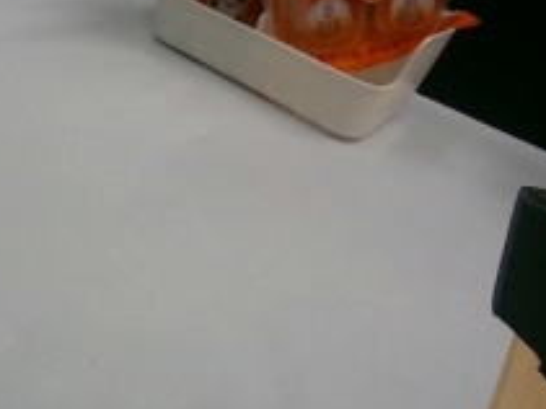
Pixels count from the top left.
How much farther than pixel [32, 169] is pixel [208, 148] from the camera, in millimeters?
=> 84 millimeters.
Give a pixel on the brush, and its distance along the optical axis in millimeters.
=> Not visible.
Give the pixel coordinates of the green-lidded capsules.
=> Not in view.
Locate the tray and estimate the distance from the camera (millimeters).
=> [275, 71], 445 millimeters
